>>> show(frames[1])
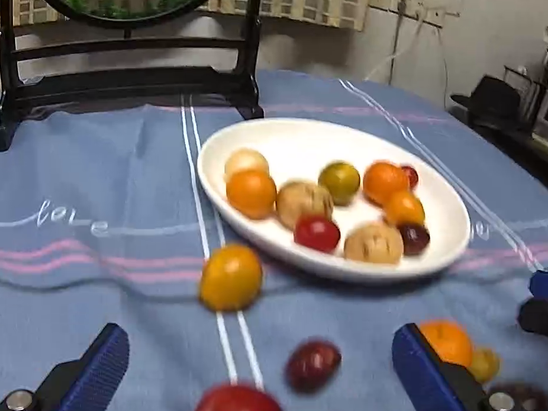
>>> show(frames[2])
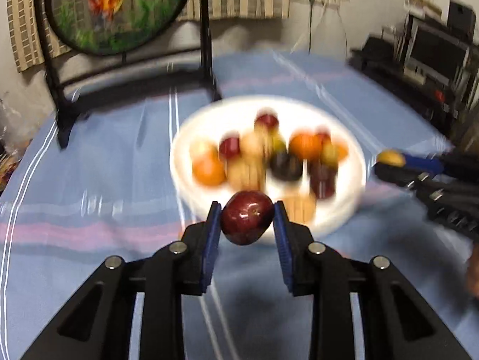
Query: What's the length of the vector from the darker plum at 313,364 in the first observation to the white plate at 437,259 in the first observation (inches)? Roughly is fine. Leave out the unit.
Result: 5
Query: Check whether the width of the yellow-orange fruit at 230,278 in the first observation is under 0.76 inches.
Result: No.
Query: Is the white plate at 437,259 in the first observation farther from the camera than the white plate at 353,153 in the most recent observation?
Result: No.
